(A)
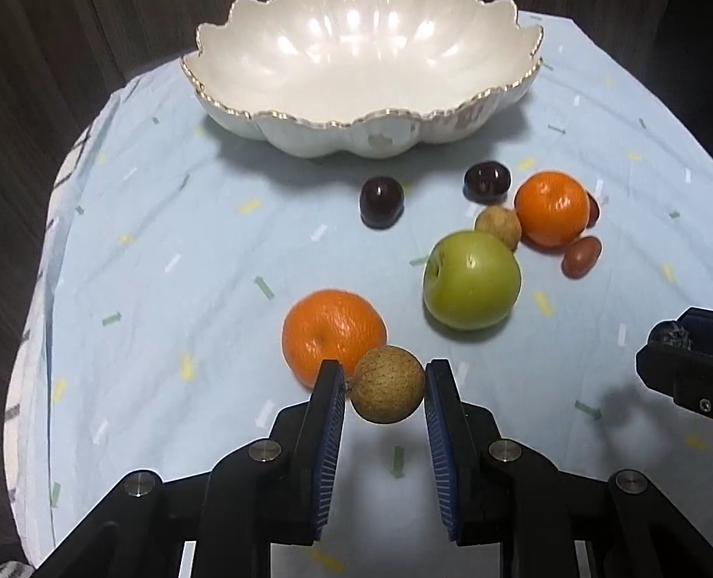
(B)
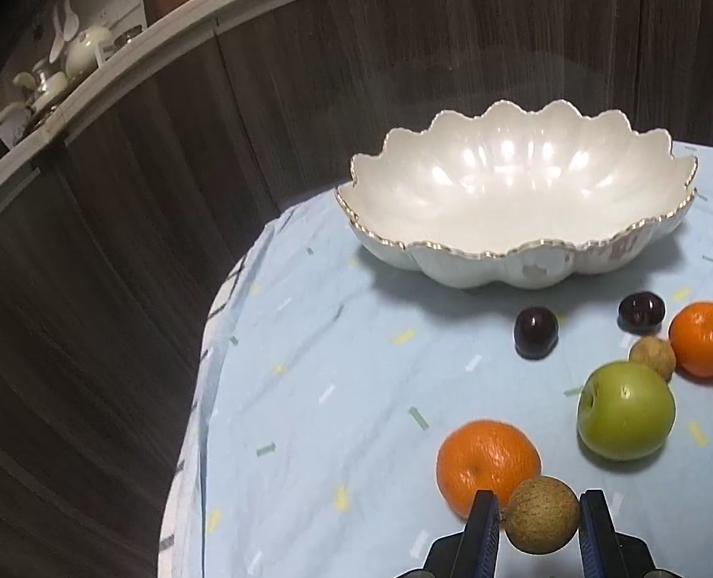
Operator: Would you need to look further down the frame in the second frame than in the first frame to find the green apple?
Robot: yes
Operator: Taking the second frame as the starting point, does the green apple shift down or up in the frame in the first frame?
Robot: up
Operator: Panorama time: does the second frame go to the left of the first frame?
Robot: yes
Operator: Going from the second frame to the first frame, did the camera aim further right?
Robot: yes
